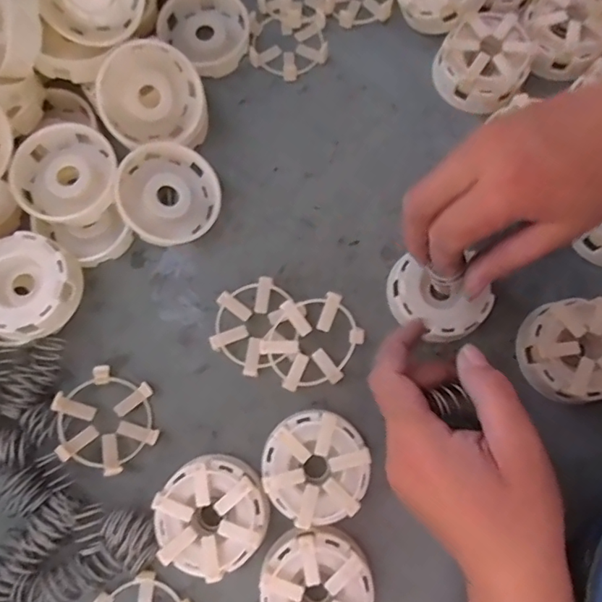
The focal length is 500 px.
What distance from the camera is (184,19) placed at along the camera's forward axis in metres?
0.397

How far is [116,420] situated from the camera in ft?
1.055

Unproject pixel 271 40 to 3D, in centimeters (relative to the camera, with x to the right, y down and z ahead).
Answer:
(-2.3, -20.5, 39.3)

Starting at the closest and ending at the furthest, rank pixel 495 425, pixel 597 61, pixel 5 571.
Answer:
pixel 495 425
pixel 5 571
pixel 597 61

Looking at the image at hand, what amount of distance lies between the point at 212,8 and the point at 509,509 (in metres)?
0.406

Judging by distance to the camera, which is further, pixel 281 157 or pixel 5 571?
pixel 281 157

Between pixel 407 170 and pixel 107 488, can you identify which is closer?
pixel 107 488

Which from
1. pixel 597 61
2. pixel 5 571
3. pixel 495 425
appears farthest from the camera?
pixel 597 61

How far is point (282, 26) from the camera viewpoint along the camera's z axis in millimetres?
391

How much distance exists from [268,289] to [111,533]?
17.6cm

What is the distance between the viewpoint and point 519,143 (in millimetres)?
241

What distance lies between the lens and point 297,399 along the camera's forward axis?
13.22 inches

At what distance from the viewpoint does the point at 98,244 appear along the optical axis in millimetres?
350

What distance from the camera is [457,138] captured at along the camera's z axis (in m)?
0.367

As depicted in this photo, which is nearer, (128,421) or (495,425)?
(495,425)

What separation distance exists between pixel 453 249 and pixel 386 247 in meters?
0.086

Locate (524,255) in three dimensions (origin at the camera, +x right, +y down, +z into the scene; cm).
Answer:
(12.2, -2.5, 27.3)

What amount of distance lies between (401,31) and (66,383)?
36.1 cm

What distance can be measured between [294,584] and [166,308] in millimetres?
191

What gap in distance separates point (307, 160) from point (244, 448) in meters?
0.208

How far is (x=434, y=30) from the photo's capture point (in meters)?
0.382

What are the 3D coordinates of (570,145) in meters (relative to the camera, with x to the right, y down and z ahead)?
(0.126, -0.073, 0.234)

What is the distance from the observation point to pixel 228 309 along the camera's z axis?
332mm
